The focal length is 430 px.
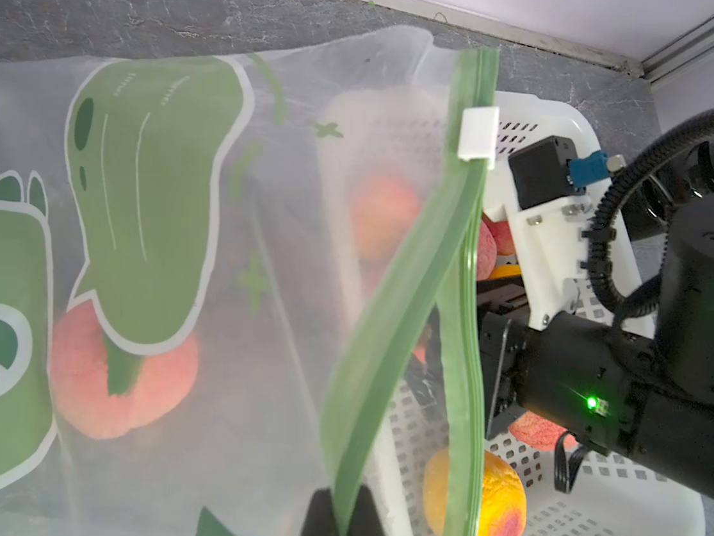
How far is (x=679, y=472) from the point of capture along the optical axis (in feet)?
0.576

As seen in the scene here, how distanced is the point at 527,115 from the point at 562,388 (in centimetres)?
22.8

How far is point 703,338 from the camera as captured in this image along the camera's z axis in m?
0.150

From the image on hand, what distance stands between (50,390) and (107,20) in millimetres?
256

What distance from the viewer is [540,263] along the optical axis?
0.313m

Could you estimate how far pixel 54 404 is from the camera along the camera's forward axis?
0.247 m

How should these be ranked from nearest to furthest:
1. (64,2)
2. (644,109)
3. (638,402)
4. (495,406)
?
1. (638,402)
2. (495,406)
3. (64,2)
4. (644,109)

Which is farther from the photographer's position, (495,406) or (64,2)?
(64,2)

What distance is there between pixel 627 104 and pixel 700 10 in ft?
0.434

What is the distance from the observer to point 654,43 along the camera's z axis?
65.1 centimetres

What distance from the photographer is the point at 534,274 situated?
1.014ft

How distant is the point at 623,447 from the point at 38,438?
0.995 feet

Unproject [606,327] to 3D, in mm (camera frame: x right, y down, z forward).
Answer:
(115, 26, 208)

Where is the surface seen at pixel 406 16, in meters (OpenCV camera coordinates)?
(0.052, -0.251, 0.465)

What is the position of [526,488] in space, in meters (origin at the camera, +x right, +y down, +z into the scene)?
(0.151, 0.186, 0.399)

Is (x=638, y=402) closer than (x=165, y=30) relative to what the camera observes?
Yes

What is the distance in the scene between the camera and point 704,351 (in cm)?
15.2

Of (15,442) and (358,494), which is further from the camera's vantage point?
(15,442)

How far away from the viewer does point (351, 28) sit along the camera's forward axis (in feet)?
1.396

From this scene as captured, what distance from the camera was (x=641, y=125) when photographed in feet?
2.063

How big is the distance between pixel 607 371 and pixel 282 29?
360 millimetres

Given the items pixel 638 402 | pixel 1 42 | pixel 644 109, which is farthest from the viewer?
pixel 644 109

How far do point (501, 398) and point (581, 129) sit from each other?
0.825ft
